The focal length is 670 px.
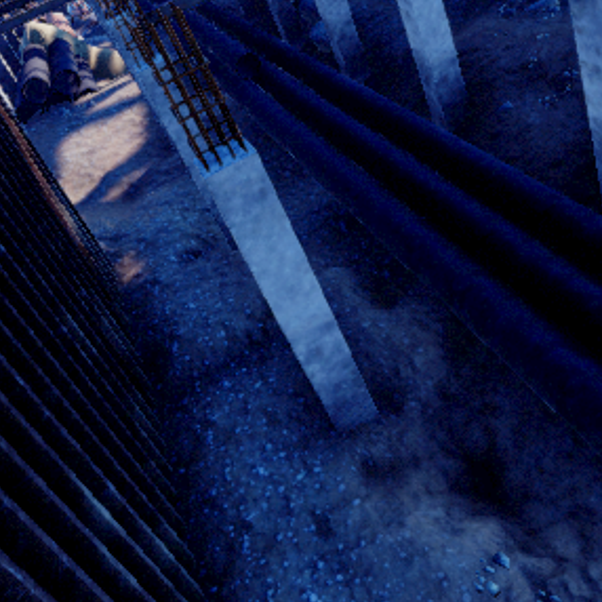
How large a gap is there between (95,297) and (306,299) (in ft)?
14.6

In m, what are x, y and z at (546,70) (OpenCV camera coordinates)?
(4.77, -4.52, 12.51)

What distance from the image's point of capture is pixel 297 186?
53.9 feet

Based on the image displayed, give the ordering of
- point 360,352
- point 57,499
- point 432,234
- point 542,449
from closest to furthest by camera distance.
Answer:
point 57,499 → point 542,449 → point 432,234 → point 360,352

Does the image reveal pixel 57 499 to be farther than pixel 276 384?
No

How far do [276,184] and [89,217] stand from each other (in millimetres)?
5326

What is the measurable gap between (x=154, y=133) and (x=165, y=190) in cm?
583

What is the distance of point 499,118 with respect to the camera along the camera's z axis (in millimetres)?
12604

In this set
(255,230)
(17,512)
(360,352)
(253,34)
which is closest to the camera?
(17,512)

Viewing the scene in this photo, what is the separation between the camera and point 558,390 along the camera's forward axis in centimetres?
698

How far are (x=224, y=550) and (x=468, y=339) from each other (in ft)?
15.3

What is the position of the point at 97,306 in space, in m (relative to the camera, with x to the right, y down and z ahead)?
(-3.25, 0.00, 10.96)

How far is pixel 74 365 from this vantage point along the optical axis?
7.95 meters

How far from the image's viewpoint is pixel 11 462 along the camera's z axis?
526 centimetres

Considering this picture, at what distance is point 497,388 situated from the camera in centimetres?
970

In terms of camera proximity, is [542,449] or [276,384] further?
[276,384]

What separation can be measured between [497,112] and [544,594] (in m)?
8.72

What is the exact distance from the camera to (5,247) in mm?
7880

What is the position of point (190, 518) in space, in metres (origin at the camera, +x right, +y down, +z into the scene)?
(-1.43, 2.74, 9.28)

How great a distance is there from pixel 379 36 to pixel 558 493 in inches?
545

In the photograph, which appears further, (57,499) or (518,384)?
(518,384)

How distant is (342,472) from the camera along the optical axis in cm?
890

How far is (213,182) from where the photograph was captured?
268 inches
